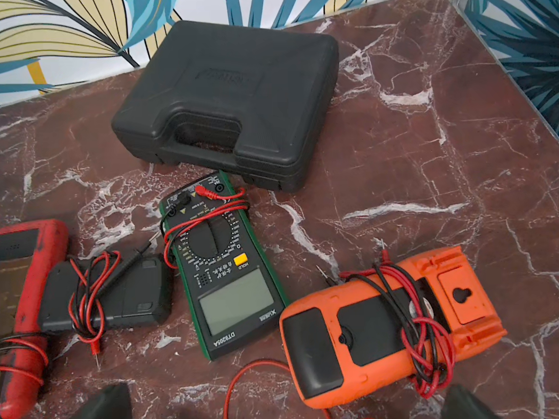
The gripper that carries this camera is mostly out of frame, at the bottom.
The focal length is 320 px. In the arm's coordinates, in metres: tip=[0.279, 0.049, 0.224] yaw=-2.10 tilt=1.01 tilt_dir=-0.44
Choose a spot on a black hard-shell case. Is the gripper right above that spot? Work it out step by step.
Black hard-shell case: pixel (226, 97)
Where the gripper would land: (315, 415)
Error right in the picture ≈ -0.084 m
Error up in the picture ≈ 0.287 m
Picture right, in the arm's axes = (cos(yaw), sin(yaw)) = (cos(-2.10), sin(-2.10)) = (-0.505, -0.863)
Picture up, in the arm's axes = (-sin(yaw), cos(yaw)) = (0.863, -0.505)
Move = error right * picture right + error up * picture up = -0.084 * (-0.505, -0.863) + 0.287 * (0.863, -0.505) = (0.290, -0.072) m
Goal = tip + move = (0.279, 0.049) + (0.290, -0.072) = (0.569, -0.023) m
Length of the move = sqrt(0.290^2 + (-0.072)^2) = 0.299 m
Lined up (within 0.02 m)? 0.299 >= 0.02, so no
